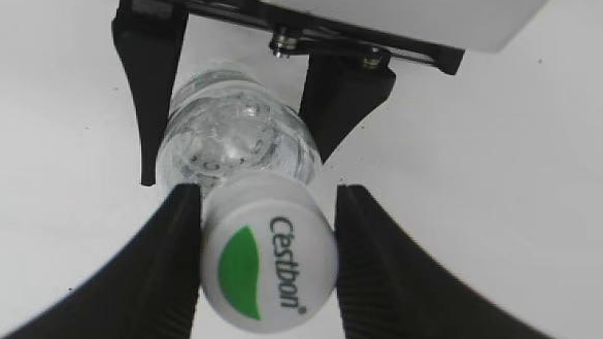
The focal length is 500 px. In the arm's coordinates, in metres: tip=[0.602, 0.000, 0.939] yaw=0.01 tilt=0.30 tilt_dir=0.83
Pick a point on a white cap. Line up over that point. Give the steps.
White cap: pixel (268, 253)
Going straight down, the gripper lands at: (270, 225)
Gap right in the image ≈ -0.005 m
Gap up in the image ≈ 0.001 m
Image right, in the arm's axes = (cos(yaw), sin(yaw)) = (cos(0.01), sin(0.01)) = (1.000, 0.010)
Image up, in the arm's axes = (-sin(yaw), cos(yaw)) = (-0.010, 1.000)
Move = gap right · image right + gap up · image up = -0.005 · (1.000, 0.010) + 0.001 · (-0.010, 1.000) = (-0.005, 0.001) m
Goal = tip + move = (0.602, 0.000) + (-0.005, 0.001) = (0.597, 0.001) m
Length of the move = √((-0.005)² + 0.001²) = 0.005 m
Already lined up (within 0.02 m)? 0.005 < 0.02, so yes
